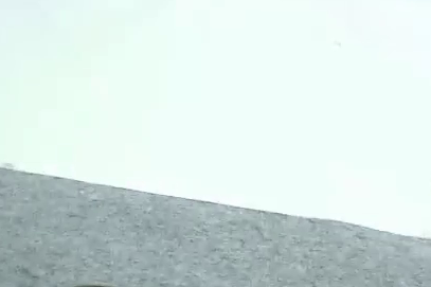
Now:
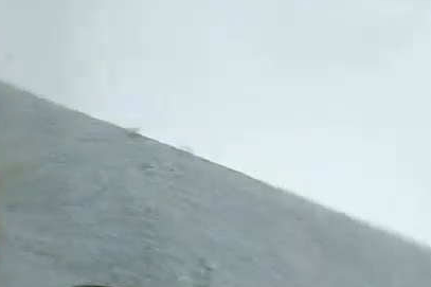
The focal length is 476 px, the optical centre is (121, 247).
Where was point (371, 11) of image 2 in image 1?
[130, 11]
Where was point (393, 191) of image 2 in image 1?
[194, 167]
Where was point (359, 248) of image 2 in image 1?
[176, 223]
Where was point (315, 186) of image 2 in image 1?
[130, 177]
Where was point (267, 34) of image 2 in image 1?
[47, 45]
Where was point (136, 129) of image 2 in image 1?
out of view
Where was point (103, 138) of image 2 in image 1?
out of view
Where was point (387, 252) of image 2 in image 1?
[200, 222]
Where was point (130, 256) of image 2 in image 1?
out of view
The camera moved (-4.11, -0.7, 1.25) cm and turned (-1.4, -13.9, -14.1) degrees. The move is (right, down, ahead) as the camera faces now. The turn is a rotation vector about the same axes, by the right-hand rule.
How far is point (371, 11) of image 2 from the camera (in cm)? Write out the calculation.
Same point in image 1: (130, 11)
Lens distortion: small
Corrected for the turn = (130, 11) rotated by (1.4, 13.9, 14.1) degrees = (312, 9)
Disparity in x = 312 - 371 = -59 px
Pixels from centre = 312 - 121 = 191 px
Depth = (focal length * move right - pixels from centre * move ahead) / disparity = (476 * (-4.11) - 191 * 1.25) / (-59) = (-1956.36 - 238.75) / (-59) = -2195.11 / (-59) = 37.2 cm
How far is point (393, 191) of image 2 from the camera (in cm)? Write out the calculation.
Same point in image 1: (194, 167)
Lens distortion: small
Corrected for the turn = (194, 167) rotated by (1.4, 13.9, 14.1) degrees = (340, 185)
Disparity in x = 340 - 393 = -53 px
Pixels from centre = 340 - 121 = 219 px
Depth = (focal length * move right - pixels from centre * move ahead) / disparity = (476 * (-4.11) - 219 * 1.25) / (-53) = (-1956.36 - 273.75) / (-53) = -2230.11 / (-53) = 42.1 cm
